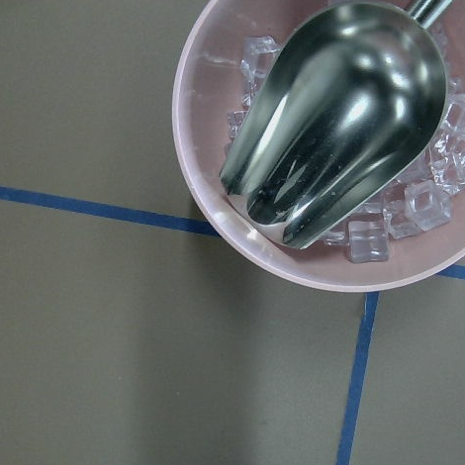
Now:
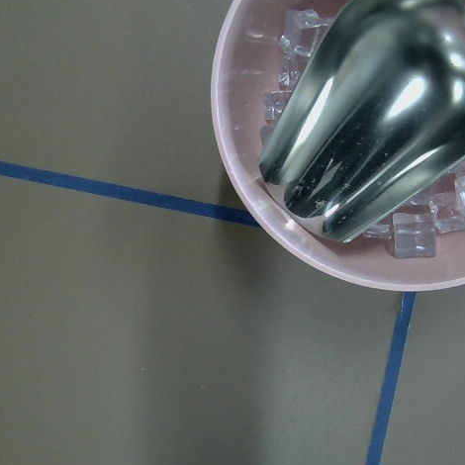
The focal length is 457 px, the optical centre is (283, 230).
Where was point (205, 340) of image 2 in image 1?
[179, 348]
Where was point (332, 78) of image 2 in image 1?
[286, 98]
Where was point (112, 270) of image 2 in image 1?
[89, 283]
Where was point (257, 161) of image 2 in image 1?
[219, 175]
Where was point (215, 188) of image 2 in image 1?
[186, 203]
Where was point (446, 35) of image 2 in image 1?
[387, 57]
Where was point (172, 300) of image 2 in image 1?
[147, 310]
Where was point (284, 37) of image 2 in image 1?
[244, 61]
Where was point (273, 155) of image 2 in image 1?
[234, 169]
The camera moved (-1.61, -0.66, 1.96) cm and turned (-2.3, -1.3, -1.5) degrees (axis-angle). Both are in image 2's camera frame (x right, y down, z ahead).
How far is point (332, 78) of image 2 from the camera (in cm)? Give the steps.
Match in image 1: (286, 98)
Lens distortion: small
With the camera's turn undone = (286, 98) rotated by (2.3, 1.3, 1.5) degrees = (300, 78)
Shift in x = 300 - 332 = -32 px
Pixels from centre = 300 - 283 = 17 px
Depth = (focal length * move right - pixels from centre * move ahead) / shift = (457 * (-1.61) - 17 * 1.96) / (-32) = (-735.77 - 33.32) / (-32) = -769.09 / (-32) = 24.0 cm
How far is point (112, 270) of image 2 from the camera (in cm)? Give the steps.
Match in image 1: (89, 283)
Lens distortion: small
With the camera's turn undone = (89, 283) rotated by (2.3, 1.3, 1.5) degrees = (101, 259)
Shift in x = 101 - 112 = -11 px
Pixels from centre = 101 - 283 = -182 px
Depth = (focal length * move right - pixels from centre * move ahead) / shift = (457 * (-1.61) - (-182) * 1.96) / (-11) = (-735.77 - (-356.72)) / (-11) = -379.05 / (-11) = 34.5 cm
